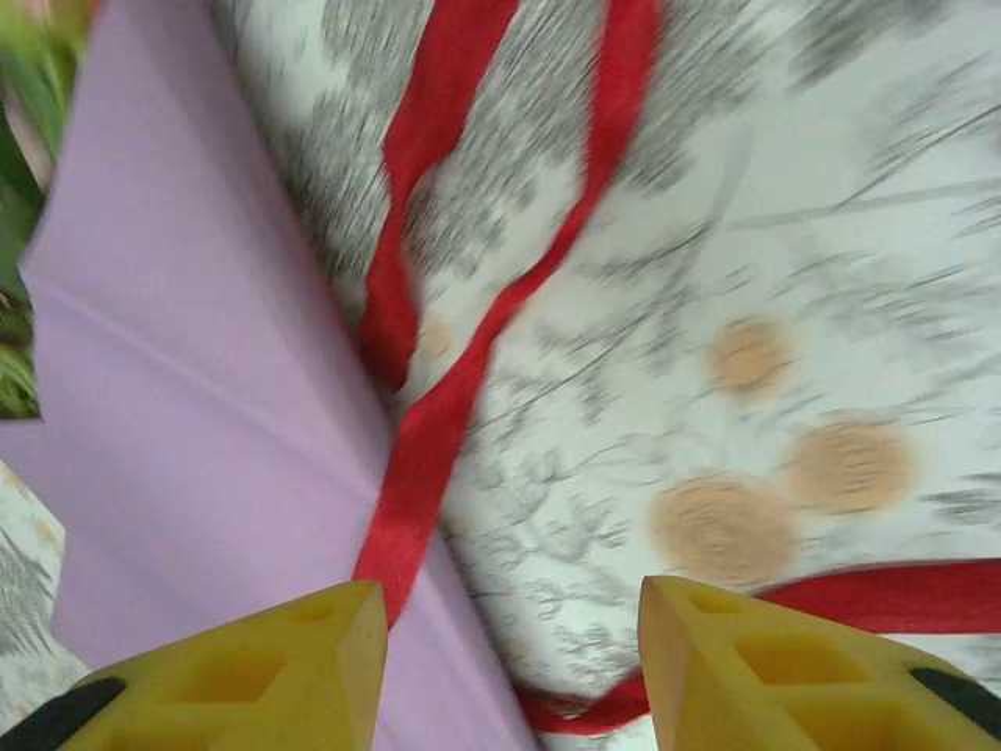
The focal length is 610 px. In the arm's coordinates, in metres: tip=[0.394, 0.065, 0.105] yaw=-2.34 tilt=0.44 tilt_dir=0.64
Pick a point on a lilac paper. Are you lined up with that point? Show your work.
Lilac paper: pixel (207, 454)
Where the gripper would land: (645, 391)
Error right in the image ≈ -0.134 m
Error up in the image ≈ -0.030 m
Image right, in the arm's axes = (cos(yaw), sin(yaw)) = (cos(-2.34), sin(-2.34)) = (-0.696, -0.718)
Image up, in the arm's axes = (-sin(yaw), cos(yaw)) = (0.718, -0.696)
Move = error right × image right + error up × image up = -0.134 × (-0.696, -0.718) + (-0.030) × (0.718, -0.696) = (0.072, 0.117) m
Target = tip + move = (0.394, 0.065) + (0.072, 0.117) = (0.466, 0.182) m
Length of the move = √(0.072² + 0.117²) = 0.137 m
Lined up (within 0.02 m)? 0.137 ≥ 0.02, so no
